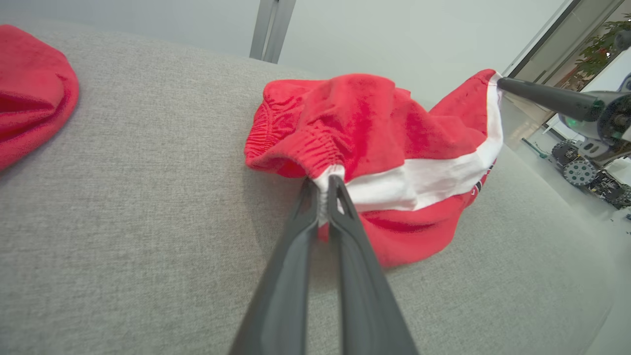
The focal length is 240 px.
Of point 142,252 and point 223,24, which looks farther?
point 223,24

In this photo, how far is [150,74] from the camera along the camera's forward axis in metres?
0.229

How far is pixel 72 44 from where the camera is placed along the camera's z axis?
8.79 inches

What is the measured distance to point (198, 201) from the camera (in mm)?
158

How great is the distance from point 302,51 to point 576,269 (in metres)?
0.706

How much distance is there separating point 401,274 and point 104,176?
0.701ft

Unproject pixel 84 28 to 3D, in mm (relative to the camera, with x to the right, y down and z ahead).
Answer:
(-261, -160, 257)

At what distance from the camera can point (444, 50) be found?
2.671ft

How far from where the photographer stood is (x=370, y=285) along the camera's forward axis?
2.37 inches

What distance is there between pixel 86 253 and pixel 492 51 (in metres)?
1.196

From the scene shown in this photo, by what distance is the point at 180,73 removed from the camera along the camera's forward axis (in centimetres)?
24.9

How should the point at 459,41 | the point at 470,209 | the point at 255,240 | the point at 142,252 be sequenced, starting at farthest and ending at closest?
the point at 459,41 > the point at 470,209 > the point at 255,240 > the point at 142,252

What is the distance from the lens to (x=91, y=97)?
18.2 cm

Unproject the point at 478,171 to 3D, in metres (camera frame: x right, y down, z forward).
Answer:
(0.119, 0.001, 0.175)

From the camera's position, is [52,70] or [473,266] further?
[473,266]

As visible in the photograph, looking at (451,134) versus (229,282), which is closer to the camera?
(229,282)

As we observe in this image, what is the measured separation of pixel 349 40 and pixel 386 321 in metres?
0.757

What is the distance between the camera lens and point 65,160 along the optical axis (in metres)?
0.142

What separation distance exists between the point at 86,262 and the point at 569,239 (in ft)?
1.824

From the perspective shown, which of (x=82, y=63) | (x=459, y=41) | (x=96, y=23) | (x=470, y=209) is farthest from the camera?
(x=459, y=41)

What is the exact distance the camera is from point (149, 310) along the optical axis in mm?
113

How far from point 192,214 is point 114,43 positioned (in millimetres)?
238

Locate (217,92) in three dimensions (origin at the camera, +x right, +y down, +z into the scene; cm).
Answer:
(-10.1, -7.9, 24.7)
